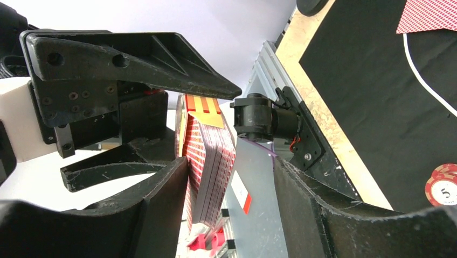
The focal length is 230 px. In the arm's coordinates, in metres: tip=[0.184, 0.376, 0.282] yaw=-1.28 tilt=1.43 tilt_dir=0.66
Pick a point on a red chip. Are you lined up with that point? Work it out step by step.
Red chip: pixel (442, 184)
Going straight down, the gripper lands: right of the picture
Error right in the picture ≈ -0.012 m
Error up in the picture ≈ 0.008 m
Picture right, in the arm's axes = (cos(yaw), sin(yaw)) = (cos(-1.28), sin(-1.28)) = (0.287, -0.958)
Picture up, in the arm's axes = (-sin(yaw), cos(yaw)) = (0.958, 0.287)
Move = error right × picture right + error up × picture up = -0.012 × (0.287, -0.958) + 0.008 × (0.958, 0.287) = (0.004, 0.014) m
Goal = tip + move = (0.184, 0.376) + (0.004, 0.014) = (0.188, 0.390) m
Length of the move = √(0.004² + 0.014²) = 0.015 m
Lined up (within 0.02 m)? 0.015 < 0.02, so yes
